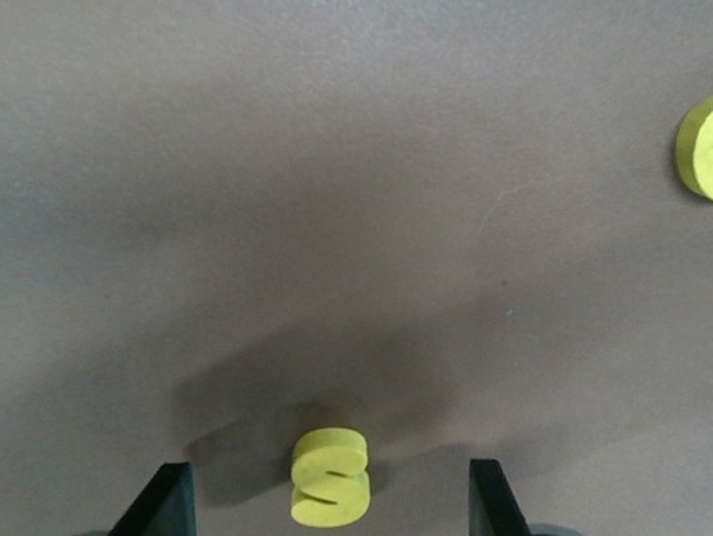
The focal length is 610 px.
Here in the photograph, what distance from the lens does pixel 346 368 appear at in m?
0.150

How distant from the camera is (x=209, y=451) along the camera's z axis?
155mm

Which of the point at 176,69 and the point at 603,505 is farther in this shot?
the point at 603,505

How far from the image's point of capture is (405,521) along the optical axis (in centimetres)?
16.6

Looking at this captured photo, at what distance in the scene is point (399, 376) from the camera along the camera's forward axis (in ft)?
0.497

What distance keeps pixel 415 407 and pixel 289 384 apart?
0.106ft

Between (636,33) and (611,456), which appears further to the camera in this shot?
(611,456)

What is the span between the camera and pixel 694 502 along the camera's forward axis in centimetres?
17.2

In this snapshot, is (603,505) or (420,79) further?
(603,505)

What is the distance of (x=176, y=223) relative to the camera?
0.443 ft

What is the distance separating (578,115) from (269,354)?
90 millimetres

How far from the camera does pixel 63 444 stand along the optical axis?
5.95 inches

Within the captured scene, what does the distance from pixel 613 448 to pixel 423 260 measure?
0.077m

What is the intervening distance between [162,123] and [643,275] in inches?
4.60

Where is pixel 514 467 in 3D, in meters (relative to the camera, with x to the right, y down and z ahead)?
(0.042, 0.053, 0.163)

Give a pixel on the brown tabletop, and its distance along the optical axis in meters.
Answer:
(178, 106), 0.127 meters

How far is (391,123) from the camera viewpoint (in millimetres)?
131

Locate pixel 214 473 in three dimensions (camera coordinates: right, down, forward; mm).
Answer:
(-36, 52, 157)
